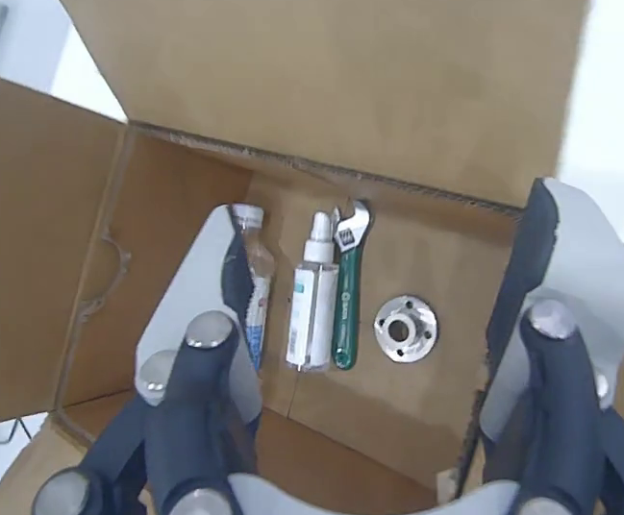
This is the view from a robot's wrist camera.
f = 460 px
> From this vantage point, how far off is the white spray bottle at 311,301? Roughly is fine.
42 cm
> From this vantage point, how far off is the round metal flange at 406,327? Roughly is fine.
41 cm
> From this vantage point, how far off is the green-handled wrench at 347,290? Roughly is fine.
43 cm
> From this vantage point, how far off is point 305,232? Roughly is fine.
46 cm
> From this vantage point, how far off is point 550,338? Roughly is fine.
8 cm
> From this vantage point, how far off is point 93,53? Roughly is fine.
32 cm
